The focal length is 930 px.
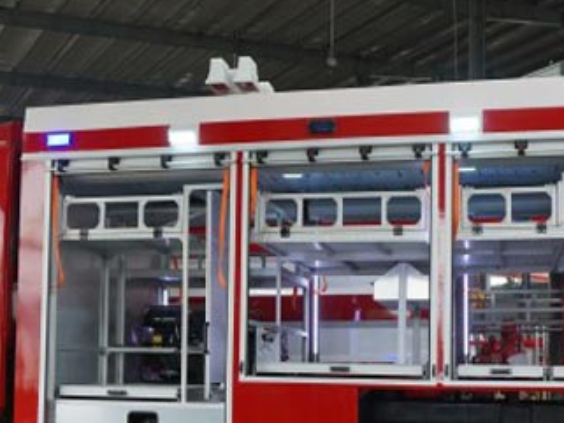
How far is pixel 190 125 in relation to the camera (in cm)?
559

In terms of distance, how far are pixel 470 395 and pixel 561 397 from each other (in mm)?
503

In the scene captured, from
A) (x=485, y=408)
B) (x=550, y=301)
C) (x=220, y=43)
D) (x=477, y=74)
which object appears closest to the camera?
(x=485, y=408)

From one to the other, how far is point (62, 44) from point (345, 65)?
18.2ft

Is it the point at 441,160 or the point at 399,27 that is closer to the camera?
the point at 441,160

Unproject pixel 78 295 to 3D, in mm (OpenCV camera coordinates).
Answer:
(-1366, 571, 6191)

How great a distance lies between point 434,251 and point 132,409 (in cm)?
205

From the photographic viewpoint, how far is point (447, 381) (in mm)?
5003

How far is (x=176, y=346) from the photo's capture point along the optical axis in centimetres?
646

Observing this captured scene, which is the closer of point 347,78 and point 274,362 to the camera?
point 274,362

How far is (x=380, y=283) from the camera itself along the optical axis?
20.5ft

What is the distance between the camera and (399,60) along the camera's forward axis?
62.3 ft

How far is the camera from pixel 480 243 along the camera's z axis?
211 inches

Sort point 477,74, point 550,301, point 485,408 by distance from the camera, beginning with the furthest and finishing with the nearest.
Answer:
point 477,74, point 550,301, point 485,408

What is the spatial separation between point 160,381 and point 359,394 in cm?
191

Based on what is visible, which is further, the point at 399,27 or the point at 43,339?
the point at 399,27

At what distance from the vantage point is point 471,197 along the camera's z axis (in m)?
5.41

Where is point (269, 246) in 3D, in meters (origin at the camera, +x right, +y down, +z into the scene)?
(-0.07, 0.22, 5.67)

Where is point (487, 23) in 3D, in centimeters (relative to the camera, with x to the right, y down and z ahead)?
(368, -332, 1700)

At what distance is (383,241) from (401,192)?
366mm

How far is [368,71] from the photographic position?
18948mm

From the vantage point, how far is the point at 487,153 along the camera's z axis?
5178mm

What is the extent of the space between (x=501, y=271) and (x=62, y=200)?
292 centimetres
